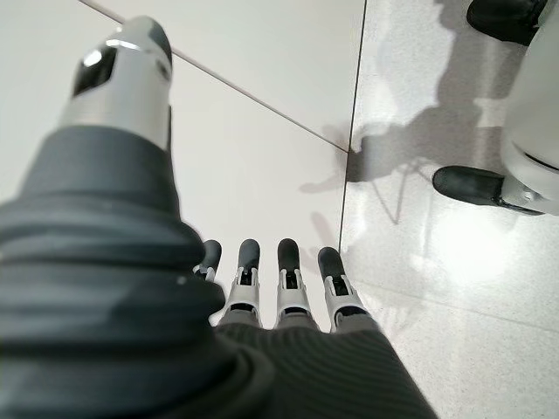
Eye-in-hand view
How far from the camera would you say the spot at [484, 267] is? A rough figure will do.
~22 in.
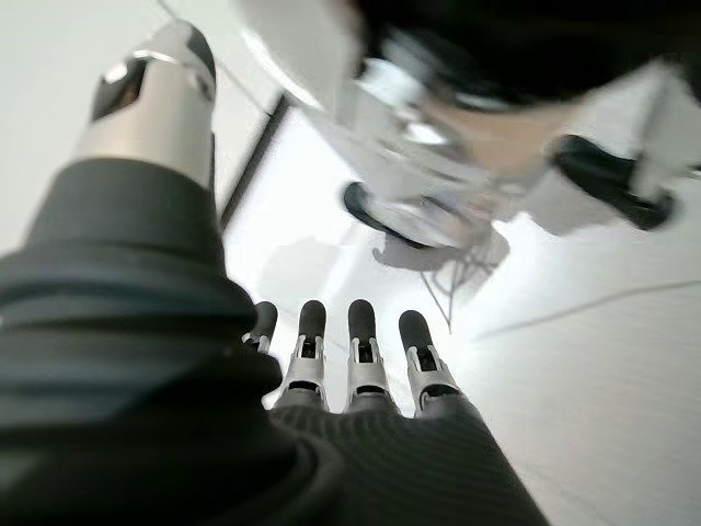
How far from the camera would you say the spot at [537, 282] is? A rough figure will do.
~22 in.
